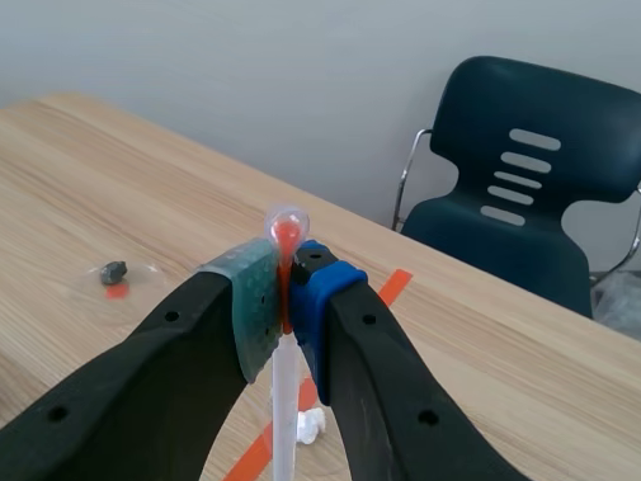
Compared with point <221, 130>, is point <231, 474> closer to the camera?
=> yes
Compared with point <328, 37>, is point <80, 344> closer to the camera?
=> yes
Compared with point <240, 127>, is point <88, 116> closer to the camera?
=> yes
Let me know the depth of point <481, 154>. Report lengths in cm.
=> Looks like 109.5 centimeters.
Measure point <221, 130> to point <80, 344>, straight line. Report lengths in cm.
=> It comes to 79.8 centimeters.
